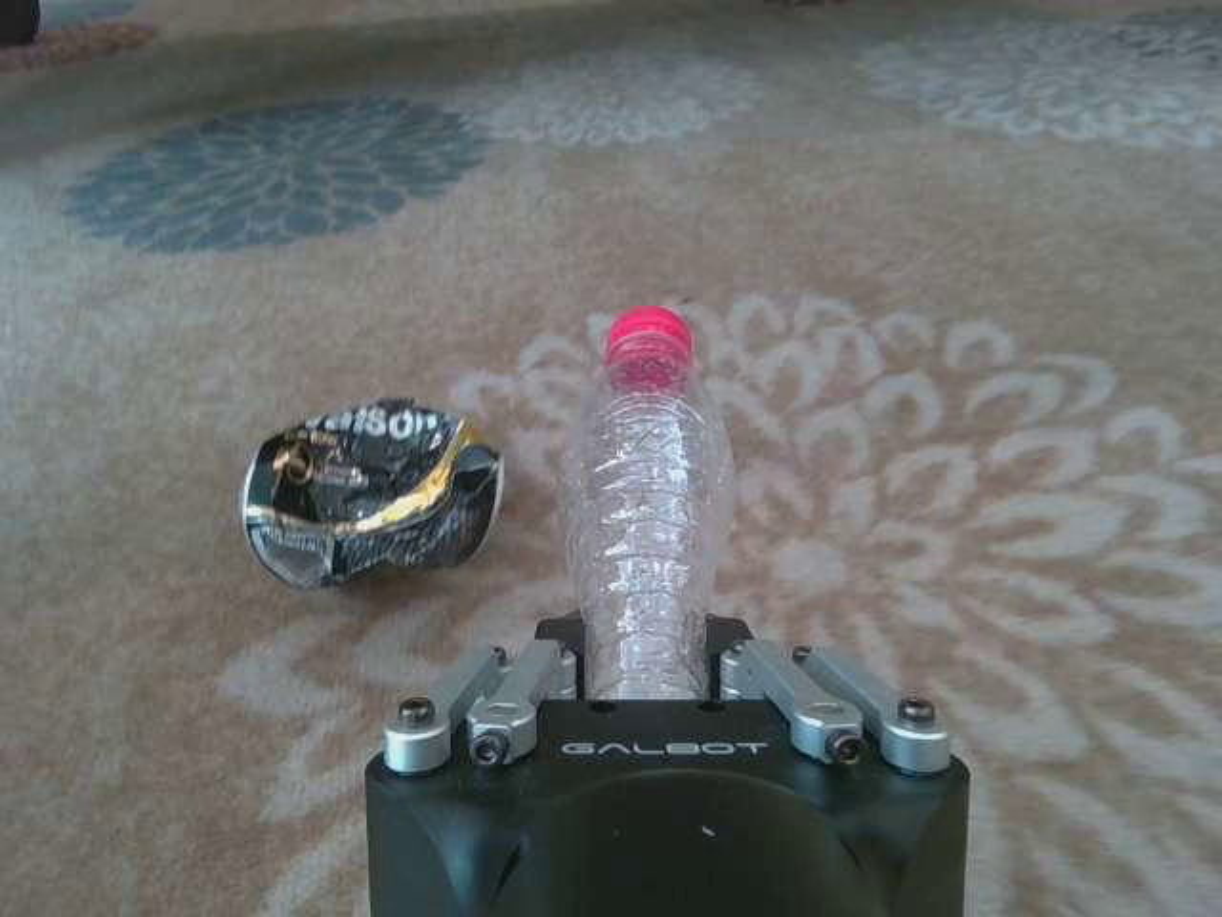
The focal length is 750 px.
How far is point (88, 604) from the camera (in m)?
0.308
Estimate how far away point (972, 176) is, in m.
0.591
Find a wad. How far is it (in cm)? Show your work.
Position in the image: (367, 493)
Endpoints: (241, 510), (503, 469)
Apparent size = √((503 − 241)² + (510 − 469)²) = 265 px
Real size ≈ 9.9 cm
Depth = focal length × real size ÷ apparent size = 750 × 9.9 ÷ 265 = 28.0 cm
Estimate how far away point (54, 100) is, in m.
0.878
